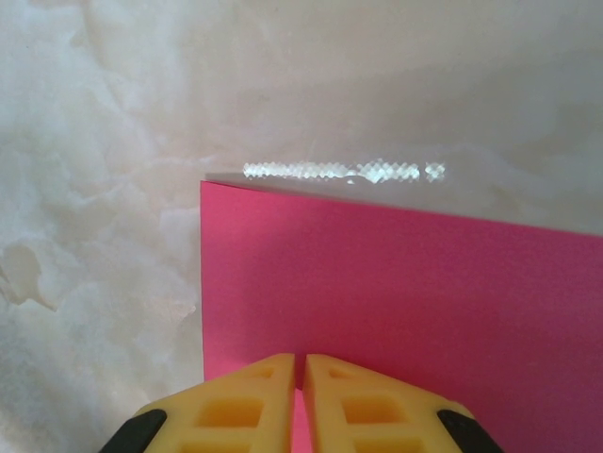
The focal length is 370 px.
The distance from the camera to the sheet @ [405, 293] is 7.6 cm.
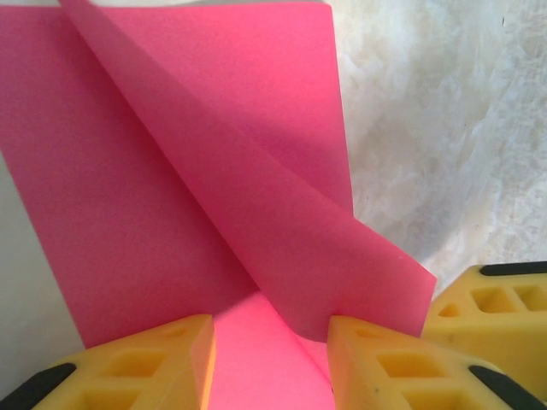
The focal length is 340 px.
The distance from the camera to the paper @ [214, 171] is 8.0 cm.
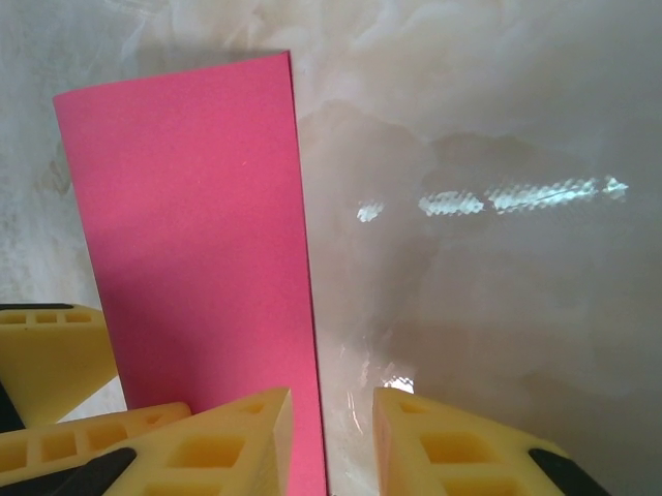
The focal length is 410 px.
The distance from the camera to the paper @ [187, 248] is 12.8 cm.
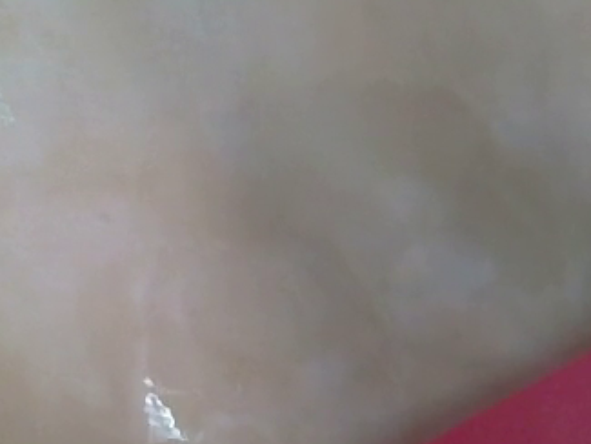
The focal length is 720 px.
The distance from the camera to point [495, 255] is 10.9 cm.
